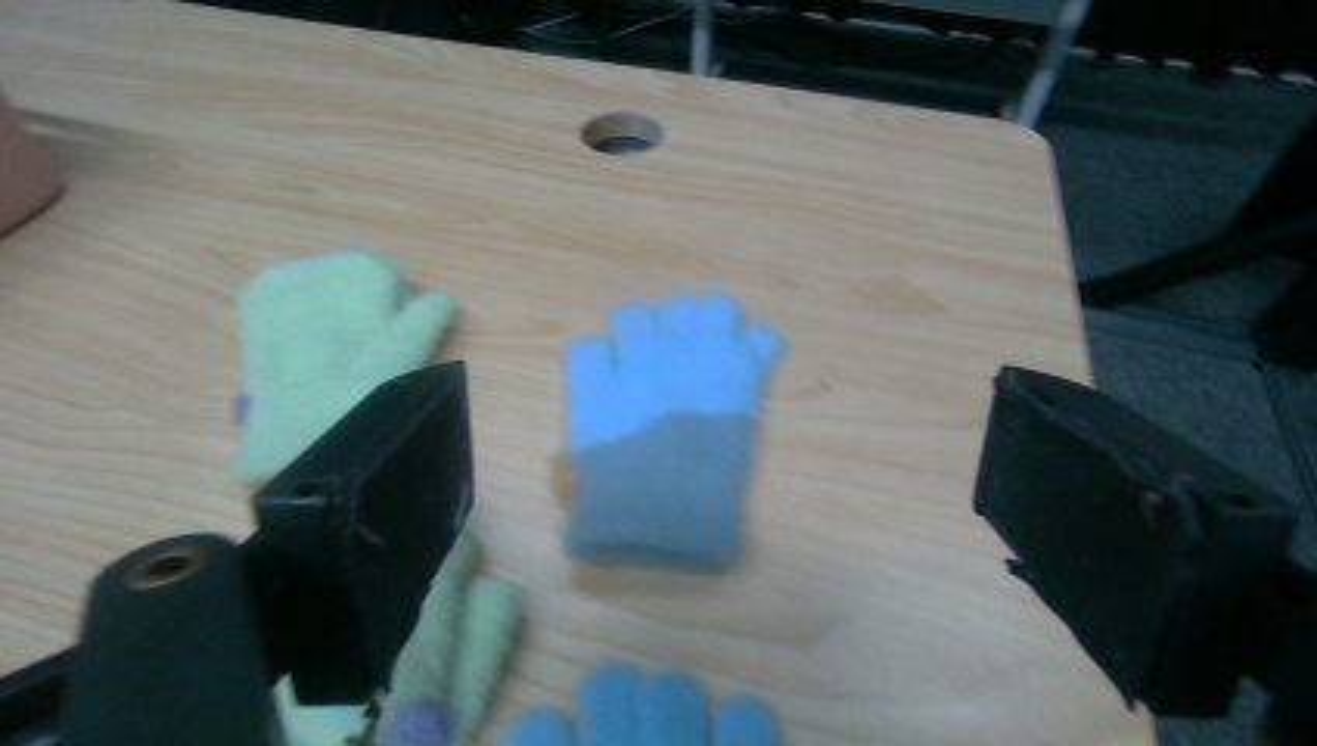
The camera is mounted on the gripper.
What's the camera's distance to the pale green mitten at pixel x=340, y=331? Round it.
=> ~27 cm
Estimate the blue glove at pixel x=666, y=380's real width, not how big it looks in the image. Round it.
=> ~7 cm
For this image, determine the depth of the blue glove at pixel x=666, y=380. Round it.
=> ~26 cm
